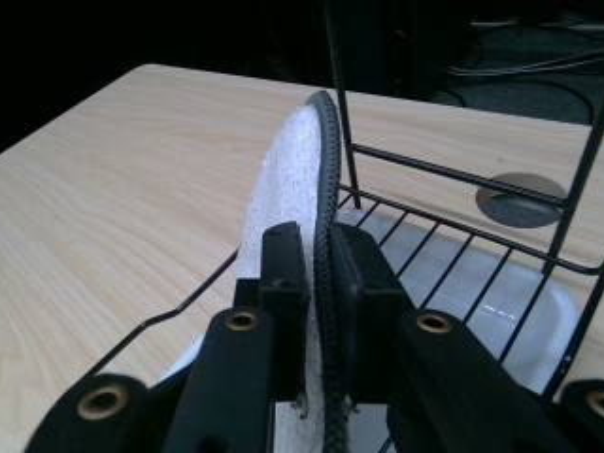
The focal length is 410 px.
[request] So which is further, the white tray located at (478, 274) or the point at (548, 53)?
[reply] point at (548, 53)
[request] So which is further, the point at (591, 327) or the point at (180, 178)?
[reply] point at (180, 178)
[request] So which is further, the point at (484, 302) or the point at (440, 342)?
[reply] point at (484, 302)
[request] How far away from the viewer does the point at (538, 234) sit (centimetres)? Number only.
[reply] 23.2
